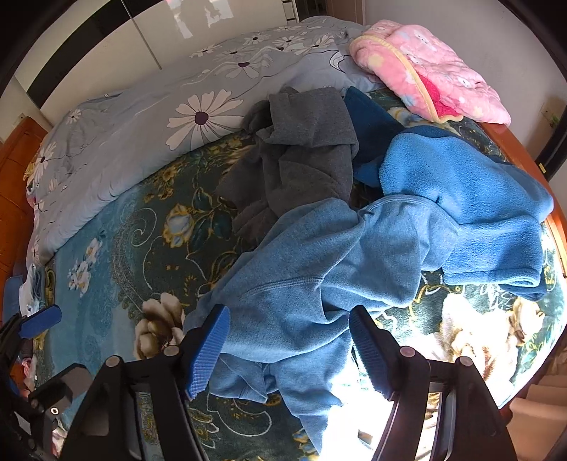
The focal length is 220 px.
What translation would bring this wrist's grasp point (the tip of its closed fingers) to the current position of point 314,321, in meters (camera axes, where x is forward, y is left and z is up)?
(0.053, -0.022, -0.028)

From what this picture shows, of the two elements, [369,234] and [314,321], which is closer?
[314,321]

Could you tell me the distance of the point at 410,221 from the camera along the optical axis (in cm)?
22.4

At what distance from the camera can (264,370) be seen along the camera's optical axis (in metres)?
0.22

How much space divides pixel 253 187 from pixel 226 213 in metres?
0.06

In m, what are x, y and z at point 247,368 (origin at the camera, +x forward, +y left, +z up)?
(0.218, 0.046, -0.138)

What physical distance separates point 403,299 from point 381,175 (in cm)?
15.2

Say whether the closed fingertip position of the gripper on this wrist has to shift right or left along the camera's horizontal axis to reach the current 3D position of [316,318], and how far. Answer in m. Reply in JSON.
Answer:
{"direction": "right", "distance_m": 0.024}

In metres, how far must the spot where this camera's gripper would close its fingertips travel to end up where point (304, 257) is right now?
0.06

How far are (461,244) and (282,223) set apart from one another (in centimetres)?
22.9

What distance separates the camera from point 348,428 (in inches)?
7.65

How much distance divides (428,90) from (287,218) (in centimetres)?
44.5

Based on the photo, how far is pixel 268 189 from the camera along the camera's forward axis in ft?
0.84

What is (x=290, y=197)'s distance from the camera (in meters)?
0.23

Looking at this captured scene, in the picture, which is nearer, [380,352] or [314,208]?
[380,352]

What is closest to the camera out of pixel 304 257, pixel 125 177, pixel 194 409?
pixel 304 257

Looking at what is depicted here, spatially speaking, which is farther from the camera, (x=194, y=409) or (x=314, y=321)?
(x=194, y=409)

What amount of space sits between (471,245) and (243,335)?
0.29 metres

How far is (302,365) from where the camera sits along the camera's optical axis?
21.2cm

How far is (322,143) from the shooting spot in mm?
253

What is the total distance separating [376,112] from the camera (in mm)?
289

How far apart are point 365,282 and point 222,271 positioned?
0.657 feet

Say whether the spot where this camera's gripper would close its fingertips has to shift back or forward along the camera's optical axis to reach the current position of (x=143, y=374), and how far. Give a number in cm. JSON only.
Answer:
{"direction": "back", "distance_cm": 7.2}

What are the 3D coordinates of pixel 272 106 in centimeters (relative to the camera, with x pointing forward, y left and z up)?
(24.4, 2.0, 18.8)

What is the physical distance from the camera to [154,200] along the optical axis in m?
0.40

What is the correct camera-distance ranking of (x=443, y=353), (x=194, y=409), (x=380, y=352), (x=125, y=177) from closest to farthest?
(x=380, y=352), (x=443, y=353), (x=194, y=409), (x=125, y=177)

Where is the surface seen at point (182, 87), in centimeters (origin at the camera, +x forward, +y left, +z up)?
(48.6, 33.3, 50.7)
